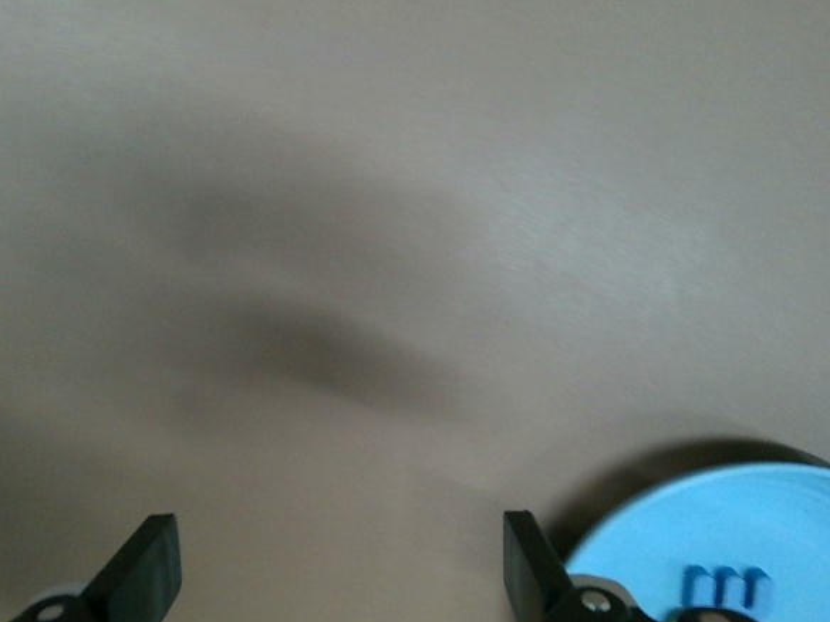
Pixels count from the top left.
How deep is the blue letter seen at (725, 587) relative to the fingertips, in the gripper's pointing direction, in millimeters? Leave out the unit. 83
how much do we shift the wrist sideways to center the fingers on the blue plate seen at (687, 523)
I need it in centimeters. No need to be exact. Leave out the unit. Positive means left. -16
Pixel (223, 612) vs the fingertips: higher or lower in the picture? lower
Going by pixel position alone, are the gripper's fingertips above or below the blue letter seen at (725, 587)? above
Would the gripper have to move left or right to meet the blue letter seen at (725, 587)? right
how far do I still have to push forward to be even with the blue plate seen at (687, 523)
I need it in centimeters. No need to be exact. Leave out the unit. 9
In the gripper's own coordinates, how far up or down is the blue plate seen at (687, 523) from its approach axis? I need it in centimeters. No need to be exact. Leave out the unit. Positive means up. -5
